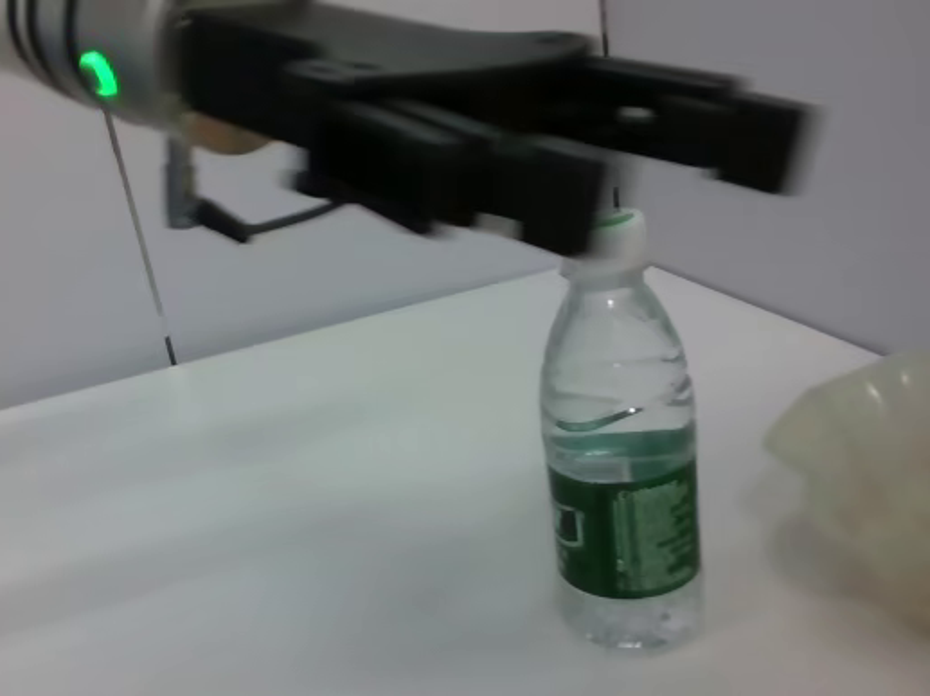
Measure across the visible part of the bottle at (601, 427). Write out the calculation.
True span ≈ 5.8 cm
Edge pixels: (542, 430), (695, 424)
Span in the image = √((695 - 542)² + (430 - 424)²) = 153 px
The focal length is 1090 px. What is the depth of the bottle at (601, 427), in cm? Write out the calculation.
Depth = focal length × true span / span in the image = 1090 × 5.8 / 153 = 41.3 cm
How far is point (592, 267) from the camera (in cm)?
39.8
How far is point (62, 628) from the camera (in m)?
0.544
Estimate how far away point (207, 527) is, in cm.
61.7
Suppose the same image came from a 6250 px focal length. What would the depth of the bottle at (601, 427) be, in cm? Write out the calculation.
Depth = focal length × true span / span in the image = 6250 × 5.8 / 153 = 236.9 cm
